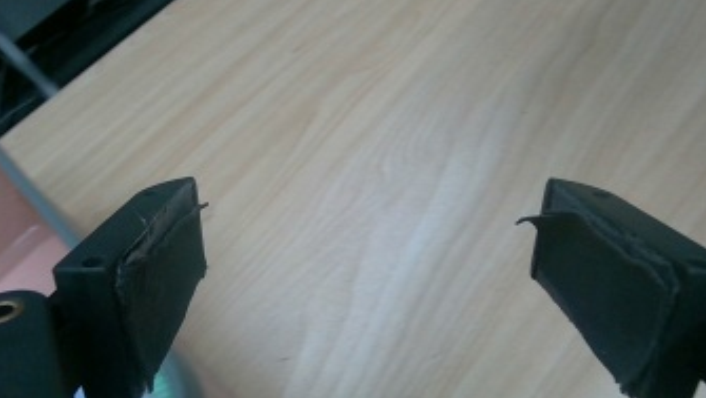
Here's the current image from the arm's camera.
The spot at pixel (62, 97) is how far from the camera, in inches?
Somewhere near 16 in.
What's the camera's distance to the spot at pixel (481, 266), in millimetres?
Roughly 236 mm.
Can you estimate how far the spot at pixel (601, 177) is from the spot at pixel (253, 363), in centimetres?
Roughly 21 cm in a straight line.
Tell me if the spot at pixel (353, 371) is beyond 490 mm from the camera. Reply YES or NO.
NO
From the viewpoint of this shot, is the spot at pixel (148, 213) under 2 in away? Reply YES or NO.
NO
